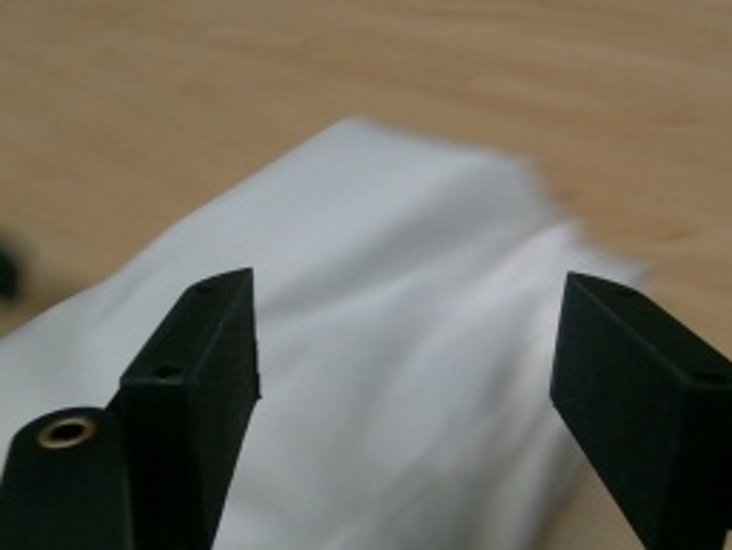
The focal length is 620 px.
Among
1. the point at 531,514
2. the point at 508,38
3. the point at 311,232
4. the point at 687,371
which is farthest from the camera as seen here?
the point at 508,38

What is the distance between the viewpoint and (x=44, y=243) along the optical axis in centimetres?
26.3

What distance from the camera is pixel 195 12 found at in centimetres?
39.9

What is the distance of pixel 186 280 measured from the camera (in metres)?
0.191

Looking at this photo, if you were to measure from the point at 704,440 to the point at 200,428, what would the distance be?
57 mm

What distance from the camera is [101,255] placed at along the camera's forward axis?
0.828 ft

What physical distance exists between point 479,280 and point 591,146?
0.350 feet

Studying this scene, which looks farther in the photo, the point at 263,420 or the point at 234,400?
the point at 263,420

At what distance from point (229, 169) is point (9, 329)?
111 mm

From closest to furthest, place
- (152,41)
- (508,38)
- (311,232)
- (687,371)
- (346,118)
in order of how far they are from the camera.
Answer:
1. (687,371)
2. (311,232)
3. (346,118)
4. (508,38)
5. (152,41)

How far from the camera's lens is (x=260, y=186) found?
0.696 ft

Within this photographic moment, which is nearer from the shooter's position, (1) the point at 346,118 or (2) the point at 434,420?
(2) the point at 434,420

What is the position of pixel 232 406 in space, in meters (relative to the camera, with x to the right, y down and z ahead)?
(-0.019, 0.018, 0.086)

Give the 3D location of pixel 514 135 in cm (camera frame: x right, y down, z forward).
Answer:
(6.3, -6.0, 26.7)

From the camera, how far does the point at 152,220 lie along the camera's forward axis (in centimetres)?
26.3

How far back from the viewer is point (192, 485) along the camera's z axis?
0.071 metres

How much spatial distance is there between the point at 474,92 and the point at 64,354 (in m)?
0.209

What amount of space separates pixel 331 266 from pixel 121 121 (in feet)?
0.664

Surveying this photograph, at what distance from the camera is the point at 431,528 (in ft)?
0.472

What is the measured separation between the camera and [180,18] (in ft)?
1.296

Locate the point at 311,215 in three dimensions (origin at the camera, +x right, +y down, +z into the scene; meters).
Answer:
(-0.017, -0.018, 0.191)

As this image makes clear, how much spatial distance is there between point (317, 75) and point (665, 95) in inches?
6.53

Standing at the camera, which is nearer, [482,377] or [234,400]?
[234,400]
